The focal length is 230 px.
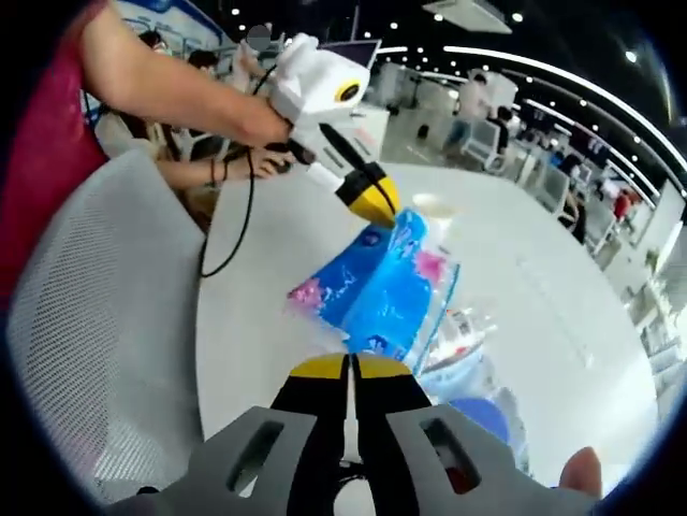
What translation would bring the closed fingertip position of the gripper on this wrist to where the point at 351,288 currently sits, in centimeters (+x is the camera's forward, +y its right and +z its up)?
(3.7, -0.9, 3.0)

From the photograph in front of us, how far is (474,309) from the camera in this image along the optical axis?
291 mm

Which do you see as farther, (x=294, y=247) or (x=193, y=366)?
(x=294, y=247)

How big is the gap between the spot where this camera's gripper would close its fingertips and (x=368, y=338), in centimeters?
0.9

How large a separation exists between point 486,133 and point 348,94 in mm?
2764

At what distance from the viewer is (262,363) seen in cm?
20.3

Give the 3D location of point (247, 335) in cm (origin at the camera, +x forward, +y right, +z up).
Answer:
(22.2, -11.0, -9.0)

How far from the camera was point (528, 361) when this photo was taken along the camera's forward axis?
8.88 inches

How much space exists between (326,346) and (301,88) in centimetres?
24.8

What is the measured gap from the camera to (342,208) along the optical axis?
43.1 centimetres

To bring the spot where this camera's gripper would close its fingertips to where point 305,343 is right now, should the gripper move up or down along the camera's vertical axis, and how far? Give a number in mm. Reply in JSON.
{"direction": "down", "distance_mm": 41}

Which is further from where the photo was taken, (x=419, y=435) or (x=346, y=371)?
(x=346, y=371)

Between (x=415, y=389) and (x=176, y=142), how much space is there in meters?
0.949

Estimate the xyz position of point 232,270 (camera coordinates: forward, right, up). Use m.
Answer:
(0.284, -0.158, -0.023)

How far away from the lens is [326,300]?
161 mm

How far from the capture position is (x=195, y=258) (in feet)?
0.945

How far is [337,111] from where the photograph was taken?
0.184 meters

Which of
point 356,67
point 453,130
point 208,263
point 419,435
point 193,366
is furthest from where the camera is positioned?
point 453,130

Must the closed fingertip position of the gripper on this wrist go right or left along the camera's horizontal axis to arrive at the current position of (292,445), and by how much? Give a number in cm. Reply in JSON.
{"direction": "left", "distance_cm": 2.6}

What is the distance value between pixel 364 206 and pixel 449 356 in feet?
0.566

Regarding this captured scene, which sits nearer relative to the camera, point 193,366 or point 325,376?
point 325,376

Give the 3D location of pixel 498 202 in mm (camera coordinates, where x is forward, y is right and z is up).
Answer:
(610, 487, 165)

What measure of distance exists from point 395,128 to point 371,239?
5209 mm

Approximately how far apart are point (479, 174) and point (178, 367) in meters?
1.050

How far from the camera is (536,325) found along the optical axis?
0.275 metres

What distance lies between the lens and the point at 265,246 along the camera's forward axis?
0.326 meters

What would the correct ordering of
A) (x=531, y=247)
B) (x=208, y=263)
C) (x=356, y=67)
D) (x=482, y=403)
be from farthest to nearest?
1. (x=531, y=247)
2. (x=208, y=263)
3. (x=482, y=403)
4. (x=356, y=67)
